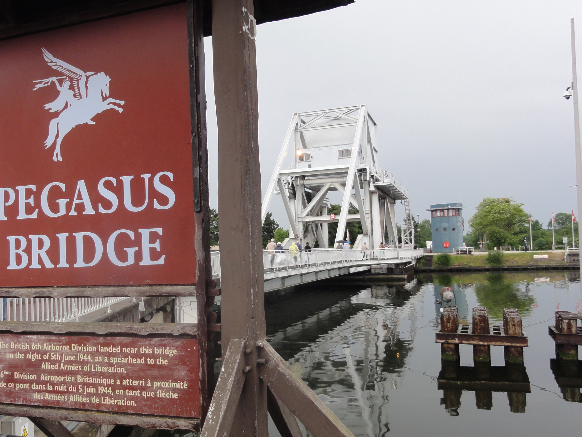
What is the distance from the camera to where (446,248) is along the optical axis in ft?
224

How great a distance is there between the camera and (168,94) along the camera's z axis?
7.55 feet

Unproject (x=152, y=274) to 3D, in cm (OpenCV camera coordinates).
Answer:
(-69, 28, 226)

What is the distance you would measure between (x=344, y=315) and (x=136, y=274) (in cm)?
2057

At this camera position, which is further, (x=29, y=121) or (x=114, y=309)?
(x=114, y=309)

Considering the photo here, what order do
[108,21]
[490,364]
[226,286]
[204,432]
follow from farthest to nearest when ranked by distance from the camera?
1. [490,364]
2. [108,21]
3. [226,286]
4. [204,432]

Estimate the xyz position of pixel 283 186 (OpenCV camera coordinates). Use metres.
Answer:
(-0.76, -3.06, 44.61)

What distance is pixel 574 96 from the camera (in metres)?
13.6

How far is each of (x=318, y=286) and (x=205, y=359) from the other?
32.5 meters

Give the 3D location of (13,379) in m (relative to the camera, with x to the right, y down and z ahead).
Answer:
(-1.53, 0.88, 2.44)

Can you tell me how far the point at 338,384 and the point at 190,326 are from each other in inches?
390

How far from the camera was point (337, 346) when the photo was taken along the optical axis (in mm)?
15417

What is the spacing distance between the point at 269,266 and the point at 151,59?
1378 cm

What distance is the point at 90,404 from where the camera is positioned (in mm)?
2297

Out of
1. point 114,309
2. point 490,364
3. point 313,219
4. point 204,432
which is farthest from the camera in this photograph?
point 313,219

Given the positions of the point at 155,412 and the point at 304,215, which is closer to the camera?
the point at 155,412

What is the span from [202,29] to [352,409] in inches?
353

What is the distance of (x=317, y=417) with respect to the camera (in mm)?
1927

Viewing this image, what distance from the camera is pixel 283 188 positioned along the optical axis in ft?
146

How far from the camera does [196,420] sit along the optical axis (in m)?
2.15

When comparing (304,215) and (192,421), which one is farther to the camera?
(304,215)

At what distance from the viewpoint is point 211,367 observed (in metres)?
2.15

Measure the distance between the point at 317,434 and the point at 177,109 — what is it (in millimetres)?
1645
